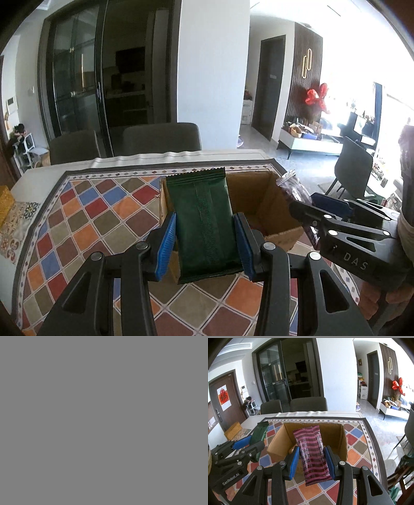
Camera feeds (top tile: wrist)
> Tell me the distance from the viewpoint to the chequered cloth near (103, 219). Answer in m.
about 0.361 metres
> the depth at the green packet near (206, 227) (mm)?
about 116 millimetres
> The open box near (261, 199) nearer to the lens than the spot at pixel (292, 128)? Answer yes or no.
yes
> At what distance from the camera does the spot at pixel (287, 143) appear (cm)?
about 222.2 centimetres
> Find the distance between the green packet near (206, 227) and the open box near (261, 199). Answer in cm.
about 28.0 centimetres
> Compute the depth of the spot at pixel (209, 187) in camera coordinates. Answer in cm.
about 13.1 centimetres
